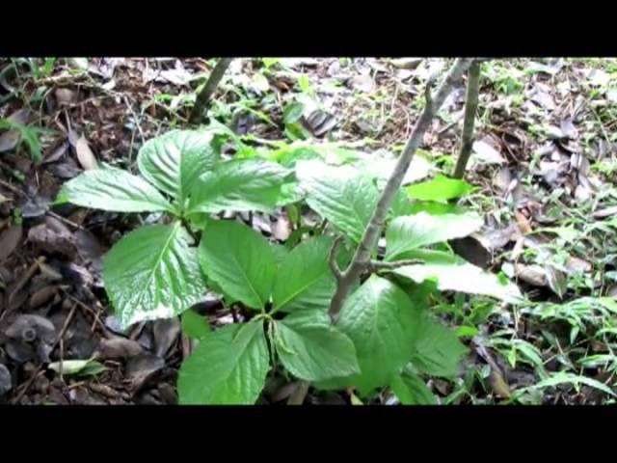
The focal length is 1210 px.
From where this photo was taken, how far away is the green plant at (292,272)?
133.7 centimeters, roughly.
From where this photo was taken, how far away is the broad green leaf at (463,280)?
129.3 centimeters, roughly.
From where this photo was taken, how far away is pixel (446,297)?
163.2 centimeters, roughly.
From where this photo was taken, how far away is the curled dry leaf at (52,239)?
158.0 centimeters, roughly.
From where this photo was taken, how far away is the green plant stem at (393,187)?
125.0 centimeters, roughly.
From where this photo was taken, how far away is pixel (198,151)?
141.4 centimeters, roughly.
